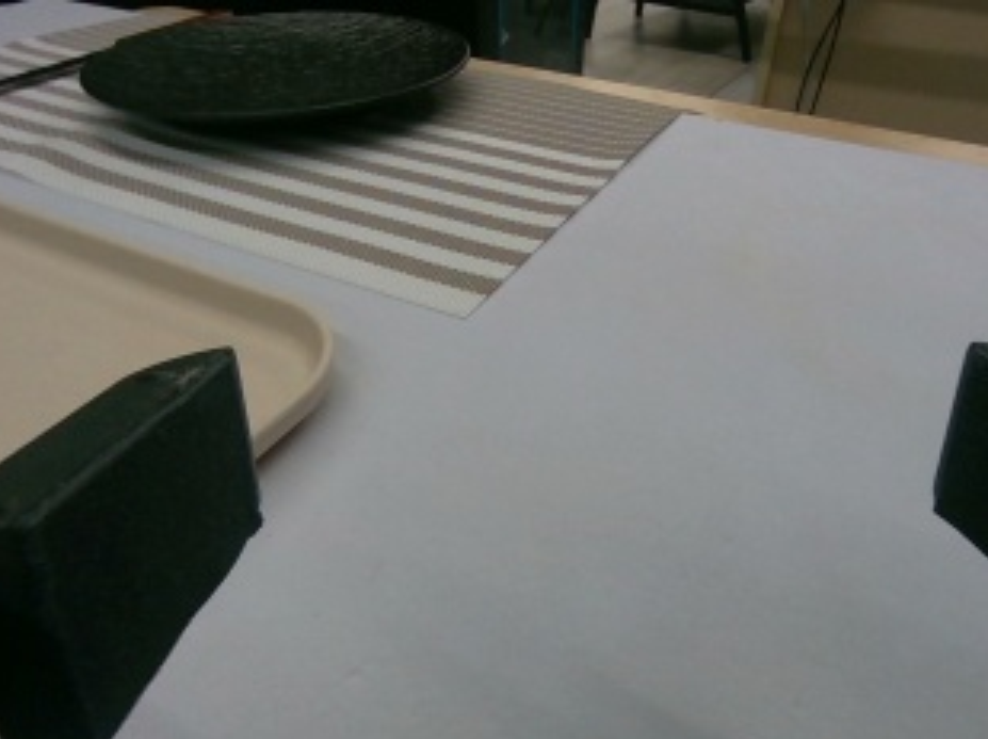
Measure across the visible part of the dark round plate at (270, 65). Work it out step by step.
Physical span ≈ 20.5 cm
Opposite edges: (81, 78), (467, 55)
Apparent span = √((467 − 81)² + (78 − 55)²) = 387 px
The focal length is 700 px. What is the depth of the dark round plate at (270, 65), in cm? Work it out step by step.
Distance from the camera = focal length × physical span / apparent span = 700 × 20.5 / 387 = 37.1 cm
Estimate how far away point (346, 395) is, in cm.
20.7
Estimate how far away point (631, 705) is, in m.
0.136
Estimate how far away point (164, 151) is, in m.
0.339
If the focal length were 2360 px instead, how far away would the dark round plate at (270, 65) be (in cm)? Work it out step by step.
Distance from the camera = focal length × physical span / apparent span = 2360 × 20.5 / 387 = 125.0 cm
